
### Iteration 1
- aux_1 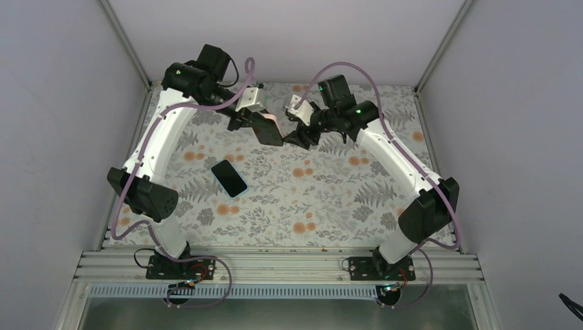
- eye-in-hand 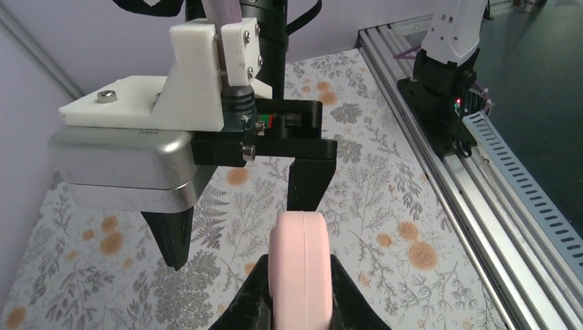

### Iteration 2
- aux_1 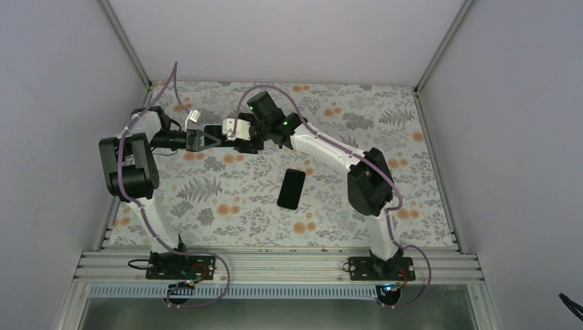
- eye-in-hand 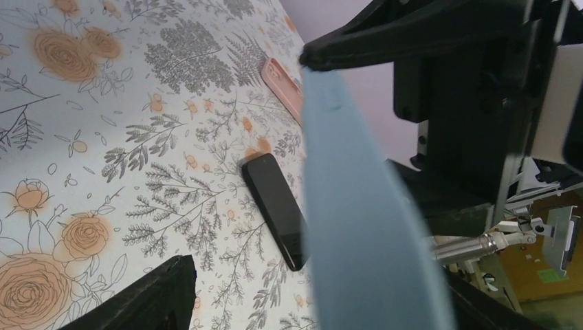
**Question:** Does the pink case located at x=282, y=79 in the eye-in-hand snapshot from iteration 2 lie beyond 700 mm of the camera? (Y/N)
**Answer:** N


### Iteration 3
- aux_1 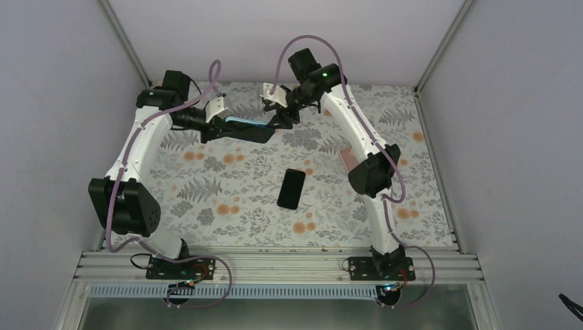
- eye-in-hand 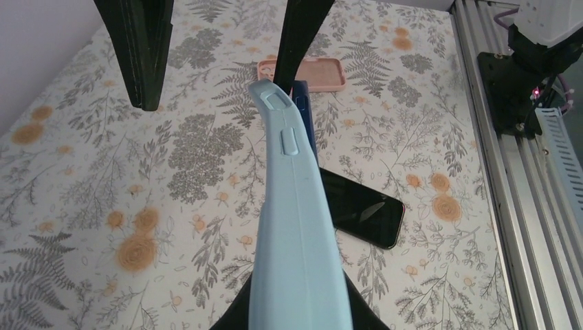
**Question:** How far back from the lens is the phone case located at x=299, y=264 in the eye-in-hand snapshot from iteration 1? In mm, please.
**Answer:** Approximately 64 mm

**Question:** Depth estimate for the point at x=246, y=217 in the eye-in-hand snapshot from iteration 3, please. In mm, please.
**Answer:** Approximately 384 mm

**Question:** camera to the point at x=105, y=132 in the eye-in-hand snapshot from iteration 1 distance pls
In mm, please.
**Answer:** Approximately 87 mm

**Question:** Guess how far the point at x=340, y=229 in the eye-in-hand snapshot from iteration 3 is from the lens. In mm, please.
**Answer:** Approximately 380 mm

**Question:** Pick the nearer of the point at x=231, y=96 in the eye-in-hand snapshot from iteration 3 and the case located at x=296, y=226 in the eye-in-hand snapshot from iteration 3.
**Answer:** The case located at x=296, y=226 in the eye-in-hand snapshot from iteration 3

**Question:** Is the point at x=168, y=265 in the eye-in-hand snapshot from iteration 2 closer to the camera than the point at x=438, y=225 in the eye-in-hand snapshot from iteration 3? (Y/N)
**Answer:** Y

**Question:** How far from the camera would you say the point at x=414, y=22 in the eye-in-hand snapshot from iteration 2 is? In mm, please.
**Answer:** Approximately 101 mm

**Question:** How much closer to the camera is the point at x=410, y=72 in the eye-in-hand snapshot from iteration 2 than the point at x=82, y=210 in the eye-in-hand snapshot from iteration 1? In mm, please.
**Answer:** 386 mm

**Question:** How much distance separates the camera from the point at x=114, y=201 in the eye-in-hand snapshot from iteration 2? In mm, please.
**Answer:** Approximately 218 mm

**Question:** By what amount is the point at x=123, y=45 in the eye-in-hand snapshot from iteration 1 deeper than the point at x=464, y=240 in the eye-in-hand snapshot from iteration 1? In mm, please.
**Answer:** Approximately 226 mm

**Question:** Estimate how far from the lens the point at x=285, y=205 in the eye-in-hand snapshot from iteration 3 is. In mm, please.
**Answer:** Approximately 68 mm

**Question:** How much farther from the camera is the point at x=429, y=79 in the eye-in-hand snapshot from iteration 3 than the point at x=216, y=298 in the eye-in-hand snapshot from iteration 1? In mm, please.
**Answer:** 116 mm

